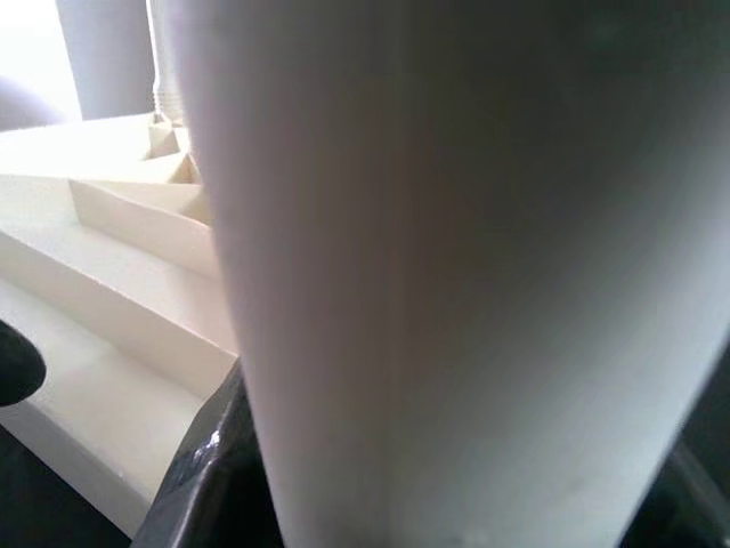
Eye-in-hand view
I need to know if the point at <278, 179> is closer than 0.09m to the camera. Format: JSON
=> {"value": true}
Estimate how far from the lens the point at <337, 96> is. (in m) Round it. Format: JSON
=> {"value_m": 0.04}
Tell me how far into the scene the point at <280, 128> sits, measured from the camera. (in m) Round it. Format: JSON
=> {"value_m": 0.05}
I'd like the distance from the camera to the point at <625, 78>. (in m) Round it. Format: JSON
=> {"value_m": 0.04}
